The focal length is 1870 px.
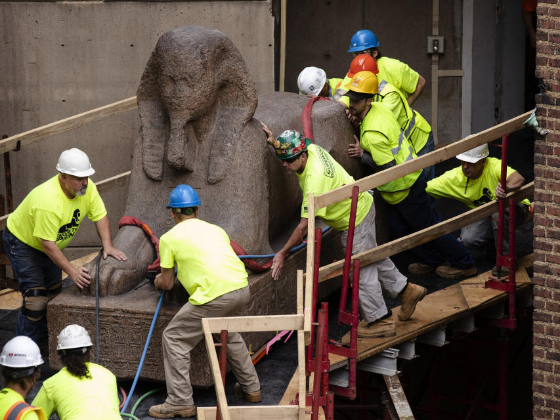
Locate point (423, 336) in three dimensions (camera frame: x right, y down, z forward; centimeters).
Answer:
(129, 114, 1683)

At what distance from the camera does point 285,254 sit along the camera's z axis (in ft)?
50.8

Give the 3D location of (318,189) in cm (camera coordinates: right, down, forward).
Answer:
(31, -16, 1477)

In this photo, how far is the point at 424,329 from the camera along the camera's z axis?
16083 mm

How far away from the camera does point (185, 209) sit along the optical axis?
13529 mm

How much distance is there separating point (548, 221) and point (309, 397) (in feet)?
7.91

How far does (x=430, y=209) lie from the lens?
18.1 m

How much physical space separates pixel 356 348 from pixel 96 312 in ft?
6.72

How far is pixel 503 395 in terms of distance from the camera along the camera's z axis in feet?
58.4

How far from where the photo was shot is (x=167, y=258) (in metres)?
13.3

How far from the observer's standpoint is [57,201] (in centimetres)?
1452

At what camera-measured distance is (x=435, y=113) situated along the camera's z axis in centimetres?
2787

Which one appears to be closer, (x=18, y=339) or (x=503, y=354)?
(x=18, y=339)

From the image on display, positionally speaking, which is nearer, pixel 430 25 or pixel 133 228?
pixel 133 228

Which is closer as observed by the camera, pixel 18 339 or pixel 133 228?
pixel 18 339

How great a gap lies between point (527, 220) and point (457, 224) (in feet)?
3.81

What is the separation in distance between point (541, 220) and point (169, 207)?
295 cm

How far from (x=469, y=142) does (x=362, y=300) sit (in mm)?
1569

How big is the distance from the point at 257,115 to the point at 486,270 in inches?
126

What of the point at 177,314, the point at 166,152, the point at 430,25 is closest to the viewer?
the point at 177,314

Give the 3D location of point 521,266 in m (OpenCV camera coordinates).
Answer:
(2.36, 0.56, 18.34)

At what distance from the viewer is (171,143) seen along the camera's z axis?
15543mm

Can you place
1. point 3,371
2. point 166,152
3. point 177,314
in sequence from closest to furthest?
1. point 3,371
2. point 177,314
3. point 166,152
